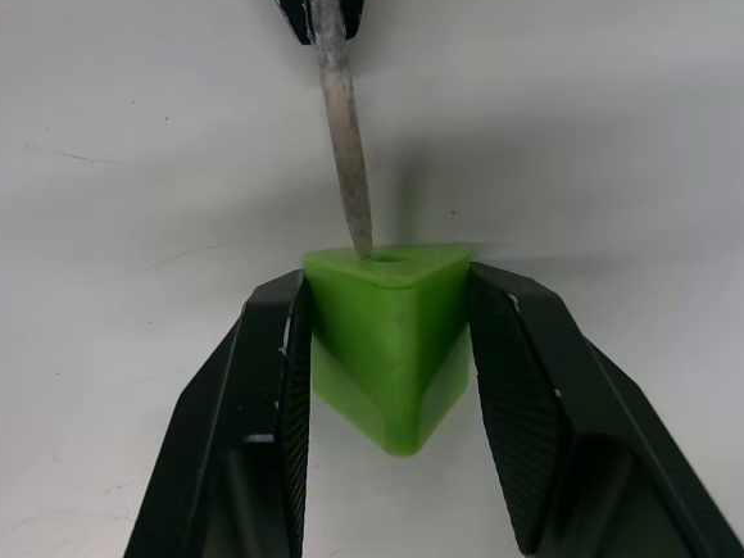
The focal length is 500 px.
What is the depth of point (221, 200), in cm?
10.3
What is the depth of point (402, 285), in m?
0.077
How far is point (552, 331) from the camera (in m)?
0.067
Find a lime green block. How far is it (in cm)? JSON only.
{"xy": [389, 345], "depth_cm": 7.9}
